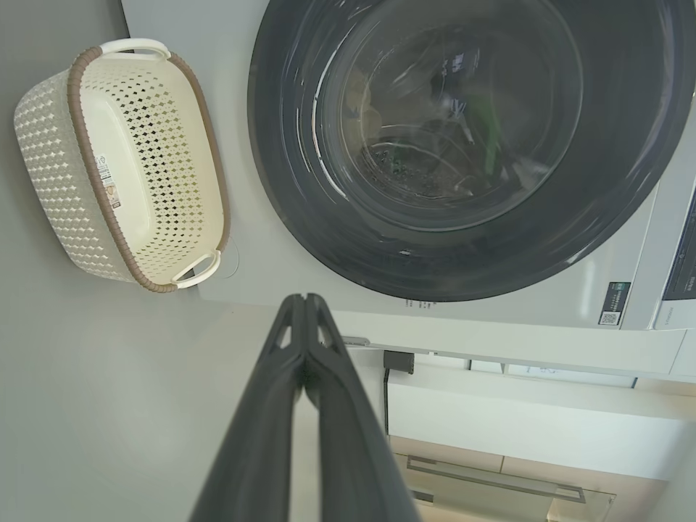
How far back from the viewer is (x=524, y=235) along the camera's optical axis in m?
0.460

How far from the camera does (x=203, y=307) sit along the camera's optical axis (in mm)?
750

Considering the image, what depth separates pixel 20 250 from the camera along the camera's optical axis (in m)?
0.390

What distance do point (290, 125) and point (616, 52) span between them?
14.62 inches

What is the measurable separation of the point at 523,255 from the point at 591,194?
0.319 feet

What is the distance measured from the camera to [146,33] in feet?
1.507

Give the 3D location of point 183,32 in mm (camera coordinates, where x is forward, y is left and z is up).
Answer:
(453, 228, 319)

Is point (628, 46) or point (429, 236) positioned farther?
point (429, 236)

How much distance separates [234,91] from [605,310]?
1.914 ft

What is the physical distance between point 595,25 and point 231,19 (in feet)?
1.374

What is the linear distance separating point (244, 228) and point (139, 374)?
33.1 centimetres

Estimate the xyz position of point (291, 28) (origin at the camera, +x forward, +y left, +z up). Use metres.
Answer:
(0.418, 0.069, 0.286)

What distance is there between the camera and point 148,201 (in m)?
0.496

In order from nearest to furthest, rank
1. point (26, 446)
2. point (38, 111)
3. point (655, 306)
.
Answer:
point (38, 111)
point (26, 446)
point (655, 306)

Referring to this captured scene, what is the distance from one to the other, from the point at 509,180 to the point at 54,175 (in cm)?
52.2

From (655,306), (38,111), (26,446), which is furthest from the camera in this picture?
(655,306)

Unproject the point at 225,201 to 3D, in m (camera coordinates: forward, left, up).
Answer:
(0.519, 0.187, 0.090)

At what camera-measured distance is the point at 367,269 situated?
20.27 inches

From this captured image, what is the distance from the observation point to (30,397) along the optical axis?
39.7 centimetres

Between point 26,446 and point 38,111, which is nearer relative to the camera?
point 38,111

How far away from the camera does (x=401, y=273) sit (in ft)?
1.673

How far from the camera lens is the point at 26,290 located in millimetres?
399
